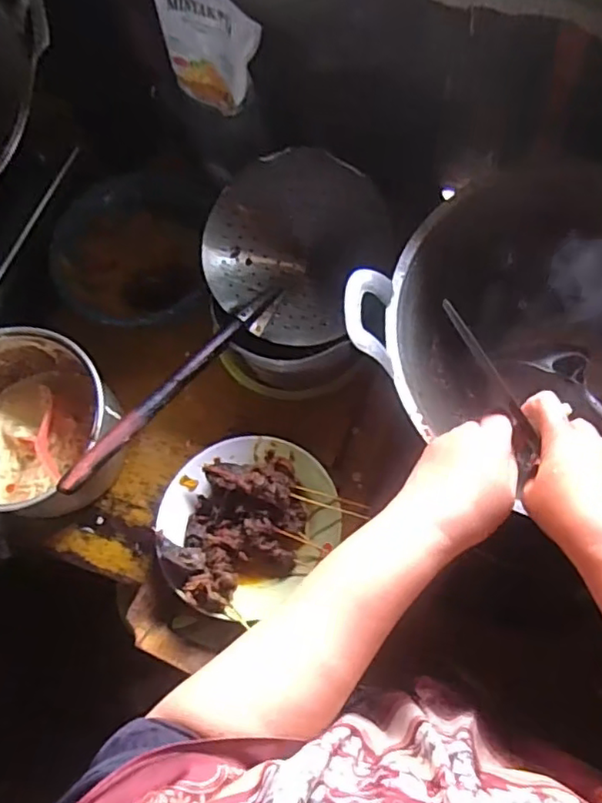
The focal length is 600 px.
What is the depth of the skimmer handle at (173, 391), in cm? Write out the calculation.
Opposite edges: (60, 490), (281, 287)
Actual size: about 31.7 cm
Apparent size = sqrt((281 - 60)^2 + (490 - 287)^2) = 300 px
Distance = focal length * actual size / apparent size = 600 * 31.7 / 300 = 63.4 cm
